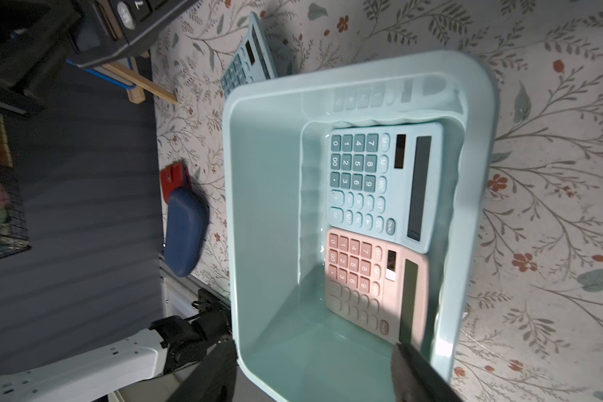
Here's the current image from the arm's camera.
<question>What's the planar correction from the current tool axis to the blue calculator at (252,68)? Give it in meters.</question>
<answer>0.098 m left; 0.105 m up</answer>
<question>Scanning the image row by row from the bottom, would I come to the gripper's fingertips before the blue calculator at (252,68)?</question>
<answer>yes</answer>
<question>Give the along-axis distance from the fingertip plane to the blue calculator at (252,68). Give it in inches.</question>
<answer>14.0 in</answer>
